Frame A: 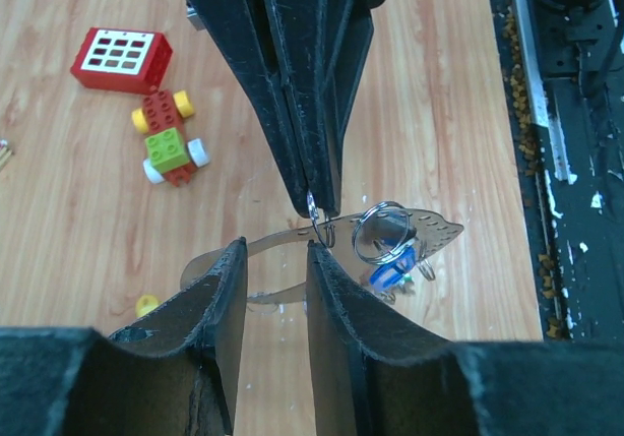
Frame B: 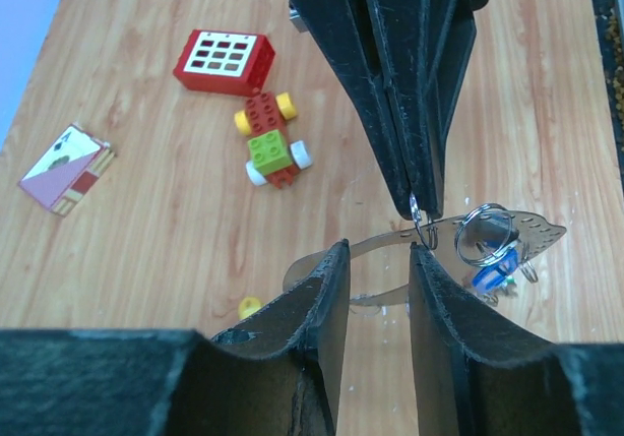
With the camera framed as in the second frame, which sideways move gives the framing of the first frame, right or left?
Right.
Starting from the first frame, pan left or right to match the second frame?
Left.
